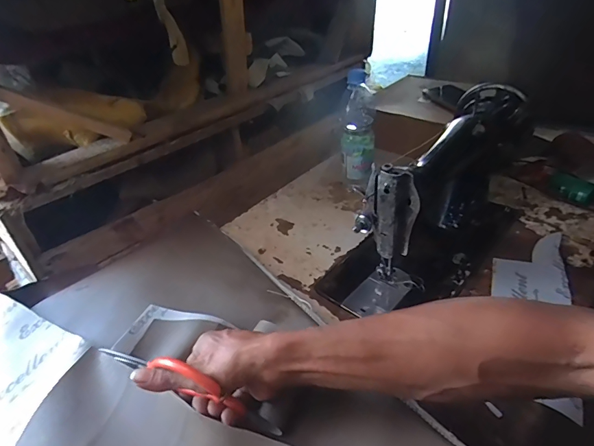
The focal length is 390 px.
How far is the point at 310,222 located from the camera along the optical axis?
29.28 inches

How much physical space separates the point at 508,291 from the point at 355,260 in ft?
0.750

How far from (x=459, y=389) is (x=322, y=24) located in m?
1.034

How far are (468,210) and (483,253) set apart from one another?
0.267 ft

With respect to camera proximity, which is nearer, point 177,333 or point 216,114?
point 177,333

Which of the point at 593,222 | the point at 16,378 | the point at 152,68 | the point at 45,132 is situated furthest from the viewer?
the point at 152,68

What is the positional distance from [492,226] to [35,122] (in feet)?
2.824

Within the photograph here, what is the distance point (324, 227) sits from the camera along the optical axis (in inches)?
28.49

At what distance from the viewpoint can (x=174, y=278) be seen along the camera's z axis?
589 mm

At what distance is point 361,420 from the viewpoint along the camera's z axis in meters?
0.378

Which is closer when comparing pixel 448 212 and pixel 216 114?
pixel 448 212

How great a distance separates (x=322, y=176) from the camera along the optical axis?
868 millimetres

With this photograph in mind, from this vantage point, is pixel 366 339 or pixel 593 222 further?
pixel 593 222

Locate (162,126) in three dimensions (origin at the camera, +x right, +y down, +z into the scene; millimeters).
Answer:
(-273, -195, 783)

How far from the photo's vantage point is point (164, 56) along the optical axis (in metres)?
0.889

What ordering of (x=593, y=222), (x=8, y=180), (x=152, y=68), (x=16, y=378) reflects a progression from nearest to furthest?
1. (x=16, y=378)
2. (x=8, y=180)
3. (x=593, y=222)
4. (x=152, y=68)

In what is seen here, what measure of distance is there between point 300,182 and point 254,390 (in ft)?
1.786

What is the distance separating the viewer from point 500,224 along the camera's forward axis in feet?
2.252

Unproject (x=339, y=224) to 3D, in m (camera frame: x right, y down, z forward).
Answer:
(0.081, 0.002, 0.727)

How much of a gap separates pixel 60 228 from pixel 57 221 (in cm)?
1.7

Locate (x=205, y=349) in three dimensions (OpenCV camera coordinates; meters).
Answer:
(-0.088, 0.122, 0.371)

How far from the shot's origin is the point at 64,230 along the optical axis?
2.554ft

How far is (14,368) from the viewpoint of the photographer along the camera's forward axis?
0.486m
